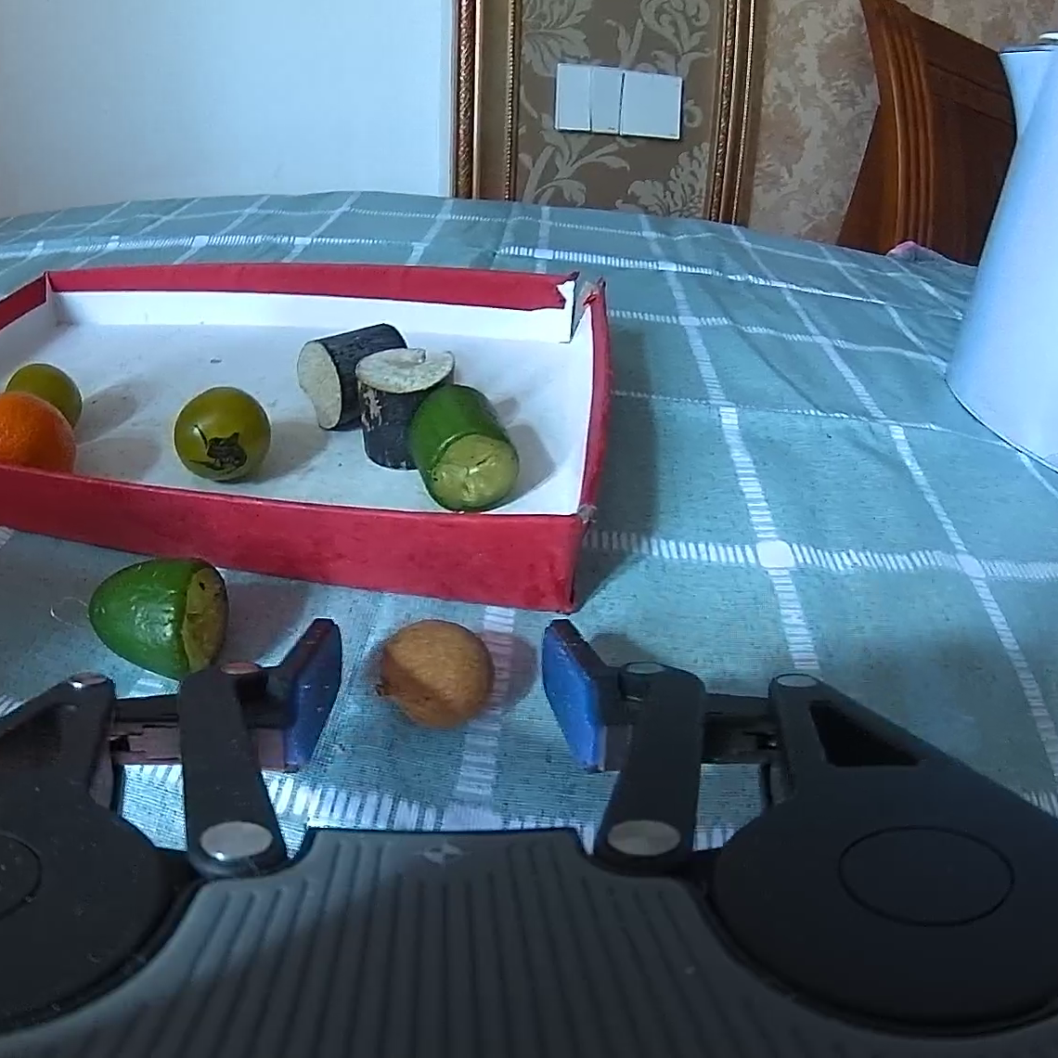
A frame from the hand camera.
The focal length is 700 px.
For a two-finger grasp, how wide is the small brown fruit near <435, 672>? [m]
0.027 metres.
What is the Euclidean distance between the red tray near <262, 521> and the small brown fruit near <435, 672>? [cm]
6.5 centimetres.
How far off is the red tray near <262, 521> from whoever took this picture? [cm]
18.3 centimetres.
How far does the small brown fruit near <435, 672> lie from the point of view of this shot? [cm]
15.1 centimetres.
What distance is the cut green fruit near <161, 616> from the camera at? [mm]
156 millimetres.
